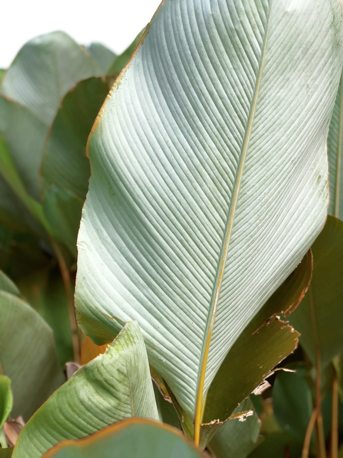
(1) The drooping leaf at (x=70, y=159) vs the broad banana-like leaf at (x=252, y=354): is the first one nearer the camera?
Solution: No
(2) The plant stem at (x=69, y=299) vs point (x=292, y=170): is the first one nearer the camera?
Solution: No
(3) Camera distance of the leaf central rib at (x=226, y=249)? Report lengths in millimeters. Tell me briefly.
Solution: The distance between the lens and the leaf central rib at (x=226, y=249) is 535 millimeters.
(4) Tell me how far into the scene point (x=117, y=360) sits, measured from the camera. Report lengths in millimeters. Tell me briefly.
Solution: In camera coordinates, point (x=117, y=360) has a depth of 486 millimeters.
(5) what is distance between point (x=223, y=162) and the plant stem at (x=69, y=299)
Report lengths in millimeters. Tell me briefly.
Solution: As the crow flies, point (x=223, y=162) to the plant stem at (x=69, y=299) is 410 millimeters.
